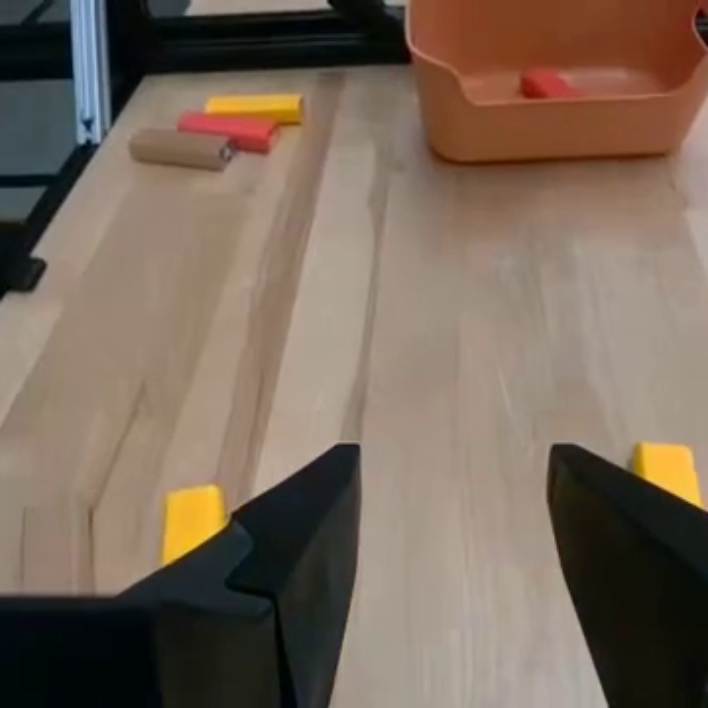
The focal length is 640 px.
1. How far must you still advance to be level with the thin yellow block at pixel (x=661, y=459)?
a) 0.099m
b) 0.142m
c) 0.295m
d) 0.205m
b
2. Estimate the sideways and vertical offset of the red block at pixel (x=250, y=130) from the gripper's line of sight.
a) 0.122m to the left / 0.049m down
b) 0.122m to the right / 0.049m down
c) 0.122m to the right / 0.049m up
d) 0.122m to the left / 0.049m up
d
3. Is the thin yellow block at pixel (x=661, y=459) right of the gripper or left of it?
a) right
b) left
a
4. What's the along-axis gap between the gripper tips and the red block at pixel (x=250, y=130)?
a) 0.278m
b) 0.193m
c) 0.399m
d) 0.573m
c
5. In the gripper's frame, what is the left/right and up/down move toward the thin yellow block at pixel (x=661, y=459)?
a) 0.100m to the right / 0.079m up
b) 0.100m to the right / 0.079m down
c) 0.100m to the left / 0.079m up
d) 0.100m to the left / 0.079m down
b
